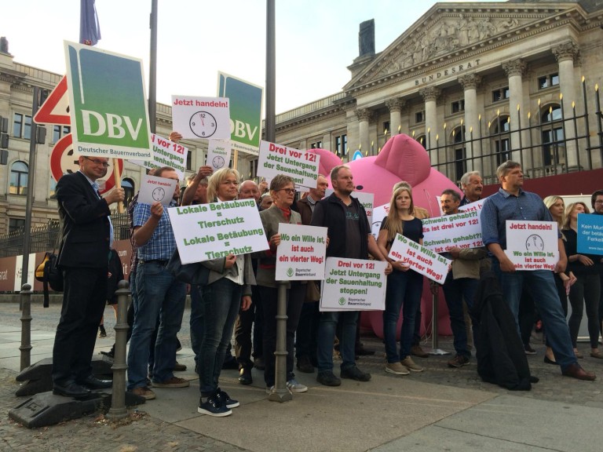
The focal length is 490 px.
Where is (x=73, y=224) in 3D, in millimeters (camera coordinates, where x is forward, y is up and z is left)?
(3805, 15, 1765)

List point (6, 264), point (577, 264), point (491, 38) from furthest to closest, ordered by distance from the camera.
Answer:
point (491, 38) > point (6, 264) > point (577, 264)

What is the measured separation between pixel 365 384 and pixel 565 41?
35.6m

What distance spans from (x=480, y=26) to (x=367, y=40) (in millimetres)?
14625

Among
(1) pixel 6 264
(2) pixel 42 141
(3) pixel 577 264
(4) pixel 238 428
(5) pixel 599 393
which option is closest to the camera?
(4) pixel 238 428

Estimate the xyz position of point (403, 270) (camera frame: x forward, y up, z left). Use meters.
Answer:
(5.13, -0.46, -1.07)

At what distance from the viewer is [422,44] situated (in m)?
41.7

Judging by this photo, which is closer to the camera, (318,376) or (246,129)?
(318,376)

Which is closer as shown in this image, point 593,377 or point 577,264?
point 593,377

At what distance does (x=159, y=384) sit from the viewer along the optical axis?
4.46 metres

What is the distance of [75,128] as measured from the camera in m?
4.05

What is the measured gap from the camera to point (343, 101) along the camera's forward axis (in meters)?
47.8

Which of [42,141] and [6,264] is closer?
[42,141]

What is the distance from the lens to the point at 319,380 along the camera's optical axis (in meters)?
4.60

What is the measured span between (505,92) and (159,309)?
3930 centimetres

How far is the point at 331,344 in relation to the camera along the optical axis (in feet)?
15.2

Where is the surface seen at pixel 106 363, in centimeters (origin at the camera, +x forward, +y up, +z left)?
(480, -134, 190)

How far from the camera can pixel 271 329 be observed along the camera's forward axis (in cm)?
430

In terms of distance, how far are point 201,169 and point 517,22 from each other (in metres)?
37.6

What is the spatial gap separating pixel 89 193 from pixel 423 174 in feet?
16.0

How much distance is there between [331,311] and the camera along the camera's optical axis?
15.2ft

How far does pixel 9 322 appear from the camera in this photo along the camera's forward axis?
39.0ft

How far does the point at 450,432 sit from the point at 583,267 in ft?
12.8
